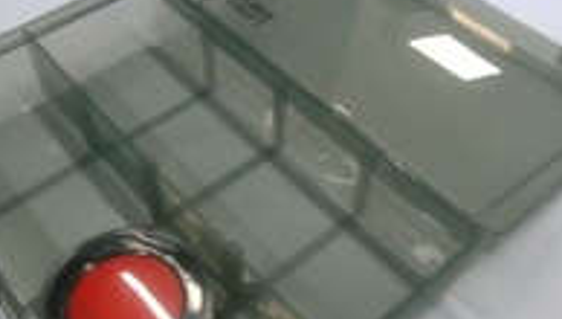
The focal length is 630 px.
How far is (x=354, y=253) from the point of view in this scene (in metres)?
0.246

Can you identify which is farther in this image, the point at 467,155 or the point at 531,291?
the point at 467,155

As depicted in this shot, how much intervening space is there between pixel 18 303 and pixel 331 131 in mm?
132

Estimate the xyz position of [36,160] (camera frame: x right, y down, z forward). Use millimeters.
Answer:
(-108, 1, 274)

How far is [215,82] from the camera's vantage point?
0.298 m

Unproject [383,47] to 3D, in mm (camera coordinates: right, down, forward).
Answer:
(52, -57, 327)

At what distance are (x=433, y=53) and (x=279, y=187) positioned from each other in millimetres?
116

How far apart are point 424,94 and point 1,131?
0.652 feet

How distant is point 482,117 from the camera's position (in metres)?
0.294

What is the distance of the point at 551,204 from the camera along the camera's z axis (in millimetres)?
268

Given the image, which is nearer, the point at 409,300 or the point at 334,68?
the point at 409,300

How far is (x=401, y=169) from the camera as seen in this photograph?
22.6 centimetres

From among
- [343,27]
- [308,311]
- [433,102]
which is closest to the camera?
[308,311]

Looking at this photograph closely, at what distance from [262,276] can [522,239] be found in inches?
4.20

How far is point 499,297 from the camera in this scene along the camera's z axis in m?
0.238

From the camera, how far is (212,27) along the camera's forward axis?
0.286m

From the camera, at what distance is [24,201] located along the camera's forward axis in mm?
260

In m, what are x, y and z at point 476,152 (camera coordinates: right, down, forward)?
(0.086, -0.003, 0.280)

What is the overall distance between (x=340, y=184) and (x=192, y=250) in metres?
0.069

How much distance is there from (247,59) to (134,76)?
71 mm

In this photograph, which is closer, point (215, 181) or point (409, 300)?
point (409, 300)

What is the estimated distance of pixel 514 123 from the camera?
0.292 m

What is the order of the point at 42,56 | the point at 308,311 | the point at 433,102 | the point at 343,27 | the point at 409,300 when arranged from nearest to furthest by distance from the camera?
the point at 409,300
the point at 308,311
the point at 42,56
the point at 433,102
the point at 343,27
